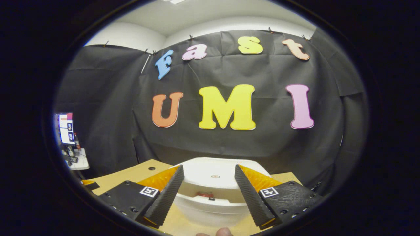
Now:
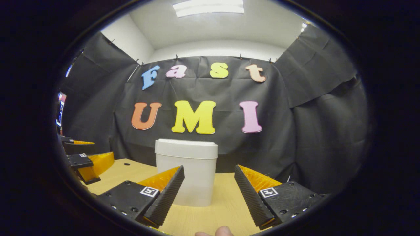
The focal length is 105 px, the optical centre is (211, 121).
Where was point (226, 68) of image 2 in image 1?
[258, 43]
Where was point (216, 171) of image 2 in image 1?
hidden
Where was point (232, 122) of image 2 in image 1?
[279, 114]
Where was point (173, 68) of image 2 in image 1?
[190, 49]
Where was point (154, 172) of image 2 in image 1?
hidden
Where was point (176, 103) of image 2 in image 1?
[200, 91]
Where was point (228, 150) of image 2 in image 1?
[272, 151]
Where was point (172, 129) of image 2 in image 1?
[200, 125]
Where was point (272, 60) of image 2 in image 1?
[306, 37]
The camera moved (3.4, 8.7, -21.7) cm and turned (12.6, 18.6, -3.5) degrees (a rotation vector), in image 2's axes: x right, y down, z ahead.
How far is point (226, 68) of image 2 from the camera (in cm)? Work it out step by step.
Match in image 1: (258, 43)
Lens distortion: too large to triangulate
Depth ~ 96.3 cm
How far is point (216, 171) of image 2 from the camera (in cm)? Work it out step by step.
Match in image 1: hidden, so can't triangulate
Depth ~ 73.0 cm
